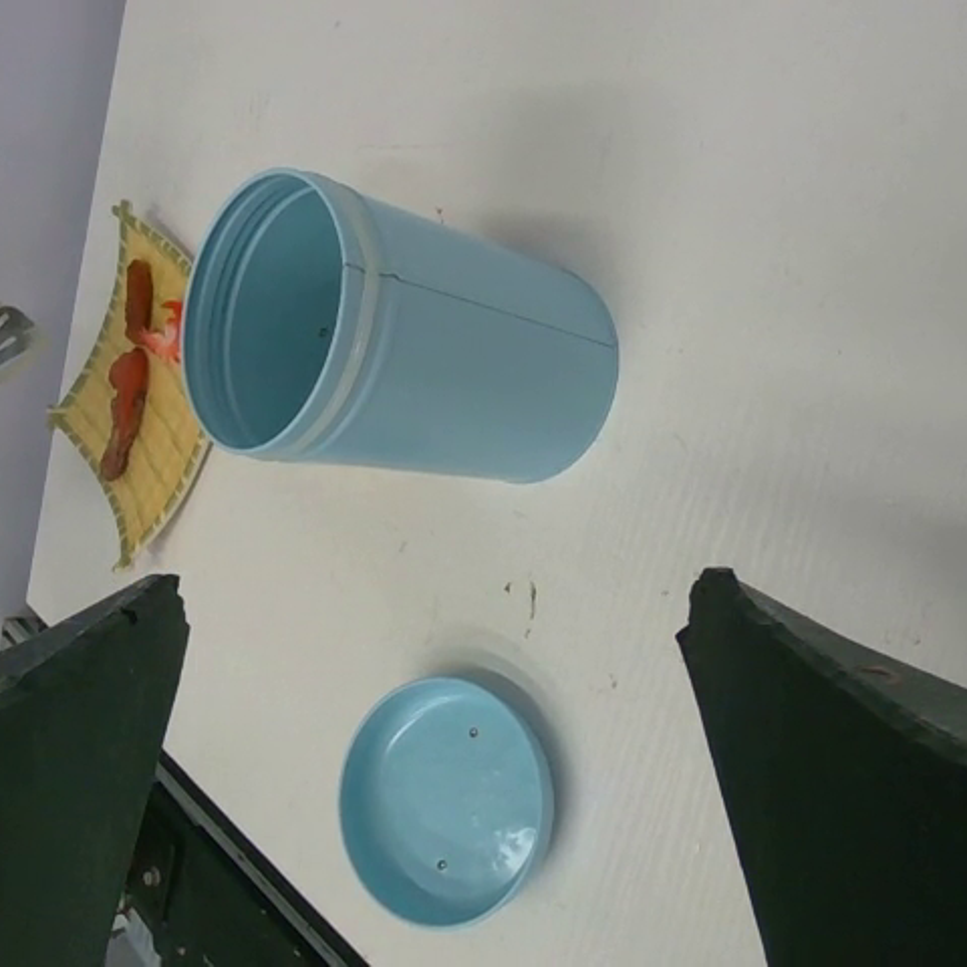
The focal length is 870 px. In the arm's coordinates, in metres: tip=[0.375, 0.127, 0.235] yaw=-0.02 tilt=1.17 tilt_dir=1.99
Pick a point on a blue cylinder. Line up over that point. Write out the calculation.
Blue cylinder: pixel (393, 347)
Going straight down, the gripper lands at: (877, 589)
Offset right in the image: about -0.106 m
Offset up in the image: about 0.081 m
Image right, in the arm's axes = (cos(yaw), sin(yaw)) = (cos(-0.02), sin(-0.02)) = (1.000, -0.020)
Image up, in the arm's axes = (-sin(yaw), cos(yaw)) = (0.020, 1.000)
Move = offset right * image right + offset up * image up = -0.106 * (1.000, -0.020) + 0.081 * (0.020, 1.000) = (-0.104, 0.083) m
New position = tip + move = (0.375, 0.127) + (-0.104, 0.083) = (0.271, 0.210) m
Length of the move = sqrt((-0.104)^2 + 0.083^2) = 0.133 m
Lined up before moving (within 0.02 m)? 0.133 >= 0.02, so no
